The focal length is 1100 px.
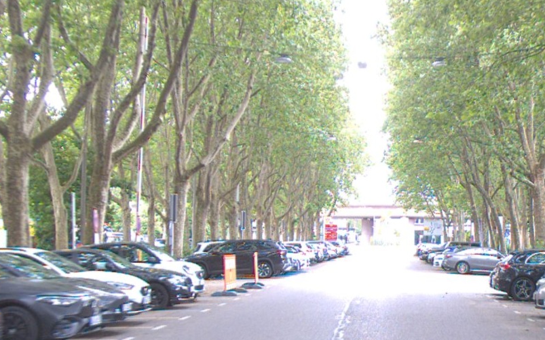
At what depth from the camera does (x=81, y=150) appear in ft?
212

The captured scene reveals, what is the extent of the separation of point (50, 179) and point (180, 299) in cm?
3693

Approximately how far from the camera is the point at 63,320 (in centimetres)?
1545

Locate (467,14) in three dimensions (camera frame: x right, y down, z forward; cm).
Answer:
(589, -451, 3300)

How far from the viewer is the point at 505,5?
2952 centimetres

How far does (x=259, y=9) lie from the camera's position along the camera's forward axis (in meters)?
41.1

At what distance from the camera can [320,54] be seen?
52696 millimetres

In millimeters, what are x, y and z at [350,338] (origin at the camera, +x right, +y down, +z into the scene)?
(1239, 2575, 17495)

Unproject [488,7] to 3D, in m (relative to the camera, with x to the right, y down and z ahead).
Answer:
(6.55, -4.73, 33.10)

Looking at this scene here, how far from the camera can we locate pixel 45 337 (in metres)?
15.4

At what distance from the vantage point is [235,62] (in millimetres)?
50959

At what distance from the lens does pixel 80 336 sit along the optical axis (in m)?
15.5

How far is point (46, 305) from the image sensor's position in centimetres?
1551
